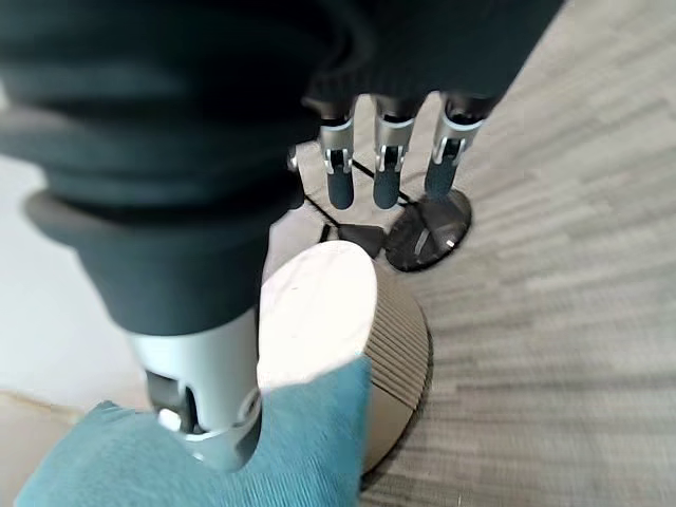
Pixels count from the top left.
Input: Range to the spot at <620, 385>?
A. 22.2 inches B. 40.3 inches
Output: A
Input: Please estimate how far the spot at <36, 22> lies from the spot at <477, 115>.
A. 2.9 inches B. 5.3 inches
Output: B
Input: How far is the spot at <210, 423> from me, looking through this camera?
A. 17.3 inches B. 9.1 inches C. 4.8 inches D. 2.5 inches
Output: D
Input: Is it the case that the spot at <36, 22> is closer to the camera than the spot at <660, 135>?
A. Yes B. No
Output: A
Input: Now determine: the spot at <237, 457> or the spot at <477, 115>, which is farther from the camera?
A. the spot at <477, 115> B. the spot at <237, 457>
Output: A
